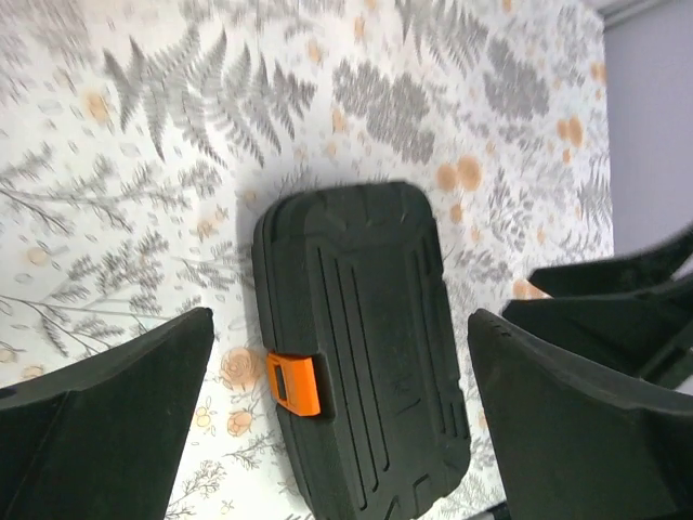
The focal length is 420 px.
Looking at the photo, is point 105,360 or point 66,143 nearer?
point 105,360

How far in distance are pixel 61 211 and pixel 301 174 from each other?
6.51 inches

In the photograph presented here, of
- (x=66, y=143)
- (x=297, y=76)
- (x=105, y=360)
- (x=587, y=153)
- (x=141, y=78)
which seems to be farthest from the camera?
(x=587, y=153)

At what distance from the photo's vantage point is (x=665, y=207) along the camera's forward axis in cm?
67.4

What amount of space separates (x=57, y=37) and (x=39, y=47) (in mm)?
12

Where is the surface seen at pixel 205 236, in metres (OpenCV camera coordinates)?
(-0.098, -0.020, 0.288)

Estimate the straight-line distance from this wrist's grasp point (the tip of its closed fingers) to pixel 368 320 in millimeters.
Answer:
136

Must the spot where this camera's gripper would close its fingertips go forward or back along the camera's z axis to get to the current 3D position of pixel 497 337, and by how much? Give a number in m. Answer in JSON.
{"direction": "back", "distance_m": 0.026}

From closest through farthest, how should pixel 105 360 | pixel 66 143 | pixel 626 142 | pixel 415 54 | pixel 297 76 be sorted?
pixel 105 360 → pixel 66 143 → pixel 297 76 → pixel 415 54 → pixel 626 142

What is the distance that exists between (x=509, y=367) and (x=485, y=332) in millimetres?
21

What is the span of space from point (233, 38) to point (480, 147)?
0.964 feet

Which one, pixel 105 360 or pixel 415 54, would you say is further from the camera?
pixel 415 54

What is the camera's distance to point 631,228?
70.5 cm

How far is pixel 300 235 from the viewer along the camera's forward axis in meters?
0.259

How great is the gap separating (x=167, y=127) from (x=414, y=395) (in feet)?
0.824

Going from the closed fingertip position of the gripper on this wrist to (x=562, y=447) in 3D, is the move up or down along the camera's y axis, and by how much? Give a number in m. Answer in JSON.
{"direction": "down", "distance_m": 0.019}

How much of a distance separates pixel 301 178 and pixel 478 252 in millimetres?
230

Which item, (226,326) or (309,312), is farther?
(226,326)

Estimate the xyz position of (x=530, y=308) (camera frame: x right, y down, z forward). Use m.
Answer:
(0.112, 0.026, 0.260)

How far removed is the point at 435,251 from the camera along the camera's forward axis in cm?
32.8

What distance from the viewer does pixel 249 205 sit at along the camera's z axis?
1.011ft

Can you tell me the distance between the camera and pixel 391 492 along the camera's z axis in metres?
0.285

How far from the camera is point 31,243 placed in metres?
0.230

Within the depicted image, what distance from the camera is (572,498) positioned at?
0.083 m

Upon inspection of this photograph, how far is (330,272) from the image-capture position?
0.881 ft

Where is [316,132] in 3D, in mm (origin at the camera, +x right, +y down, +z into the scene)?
(-27, -110, 347)

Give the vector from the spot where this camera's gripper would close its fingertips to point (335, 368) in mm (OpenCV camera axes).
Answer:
(-5, 46, 115)
